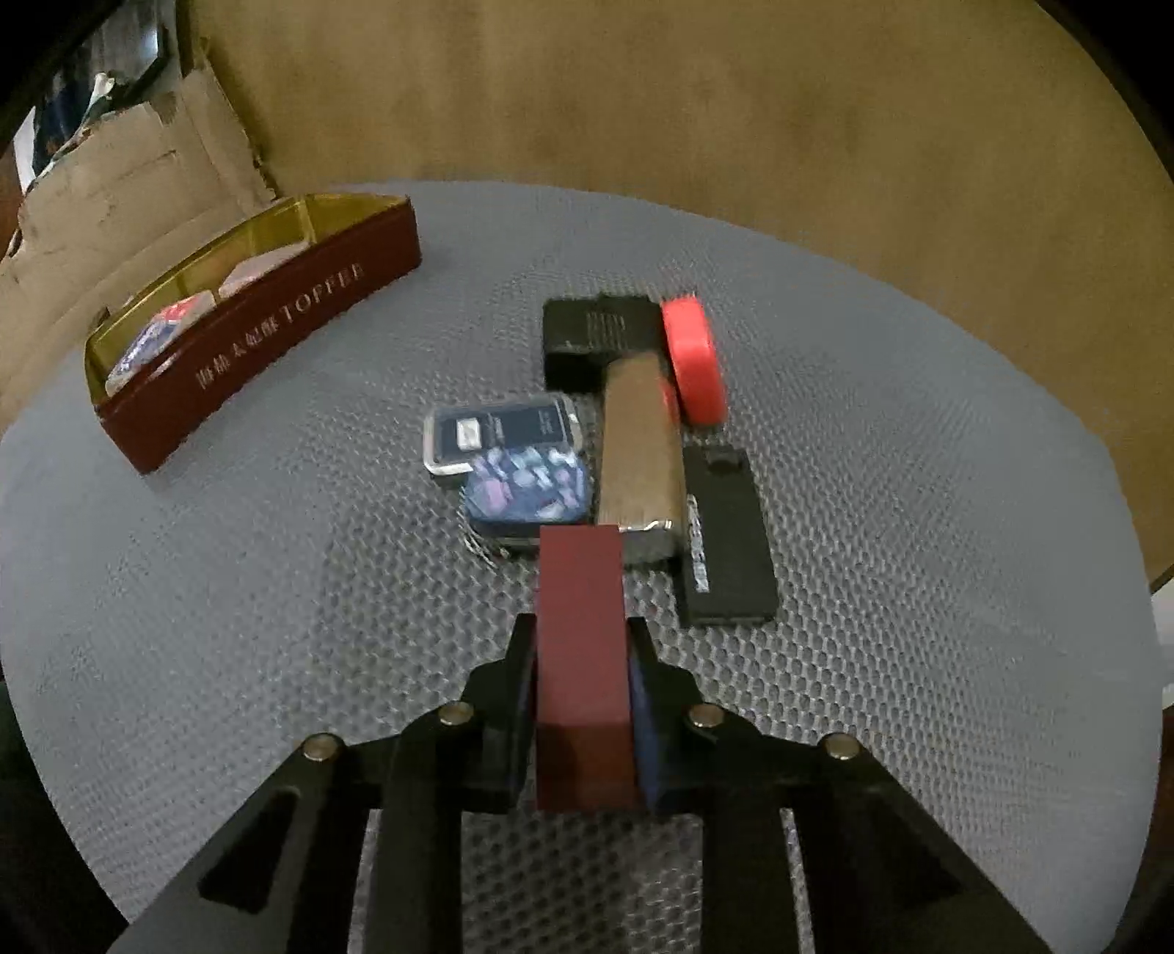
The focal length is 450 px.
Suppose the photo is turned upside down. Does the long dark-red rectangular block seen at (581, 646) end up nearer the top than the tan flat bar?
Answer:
yes
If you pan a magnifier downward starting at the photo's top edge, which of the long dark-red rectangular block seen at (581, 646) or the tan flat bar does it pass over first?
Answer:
the tan flat bar
